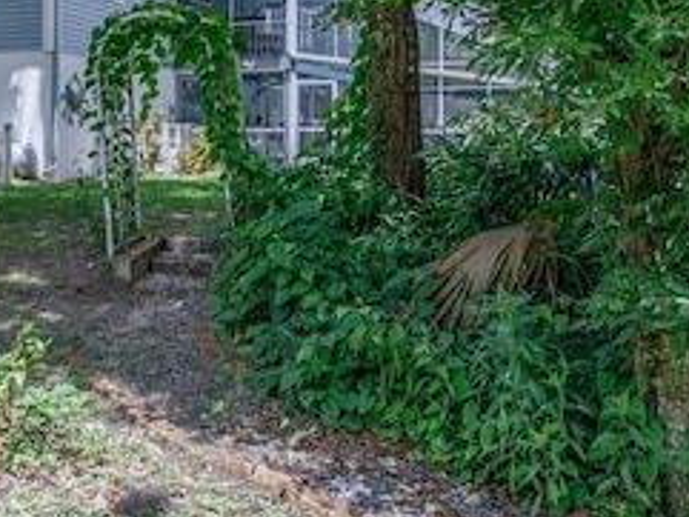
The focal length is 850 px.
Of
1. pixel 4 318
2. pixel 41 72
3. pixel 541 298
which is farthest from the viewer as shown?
pixel 41 72

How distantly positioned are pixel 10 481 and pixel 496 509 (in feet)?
6.67

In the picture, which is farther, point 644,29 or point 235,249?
point 235,249

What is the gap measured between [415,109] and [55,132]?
30.8 feet

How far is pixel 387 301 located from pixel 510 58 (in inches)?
77.4

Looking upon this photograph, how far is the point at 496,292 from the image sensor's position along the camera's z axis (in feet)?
14.6

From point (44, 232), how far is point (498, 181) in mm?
4259

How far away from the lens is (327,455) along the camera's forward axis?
4.25 meters

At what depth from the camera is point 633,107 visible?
3.32 m

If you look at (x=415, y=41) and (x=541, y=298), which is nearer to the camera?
(x=541, y=298)

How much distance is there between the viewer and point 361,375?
4.59 metres

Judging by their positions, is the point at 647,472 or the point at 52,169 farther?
the point at 52,169

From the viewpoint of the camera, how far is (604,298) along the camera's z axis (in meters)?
3.72

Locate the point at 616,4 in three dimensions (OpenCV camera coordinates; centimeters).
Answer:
(94, -91, 309)

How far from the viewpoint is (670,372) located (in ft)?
12.7

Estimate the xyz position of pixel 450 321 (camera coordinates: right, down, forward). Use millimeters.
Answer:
(498, 289, 4560)

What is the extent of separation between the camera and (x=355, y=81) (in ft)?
21.1

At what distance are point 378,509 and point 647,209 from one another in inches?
65.0

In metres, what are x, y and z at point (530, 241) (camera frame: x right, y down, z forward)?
(0.91, -0.12, 4.59)

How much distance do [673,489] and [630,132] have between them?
58.1 inches

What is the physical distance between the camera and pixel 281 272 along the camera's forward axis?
16.6 ft

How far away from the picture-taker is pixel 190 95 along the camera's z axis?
674 inches

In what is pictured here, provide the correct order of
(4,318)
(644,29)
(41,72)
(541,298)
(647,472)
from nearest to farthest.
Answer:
(644,29), (647,472), (541,298), (4,318), (41,72)
